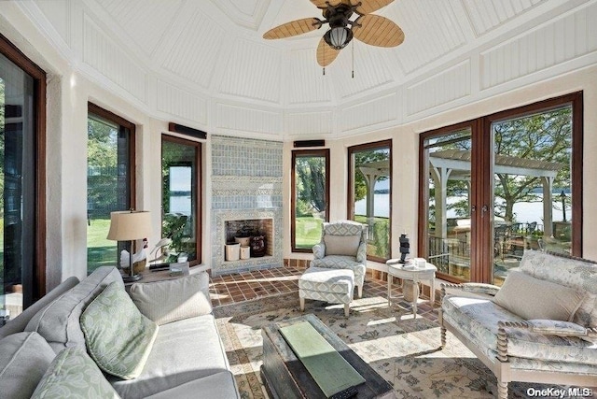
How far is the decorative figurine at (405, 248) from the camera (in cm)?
330.1
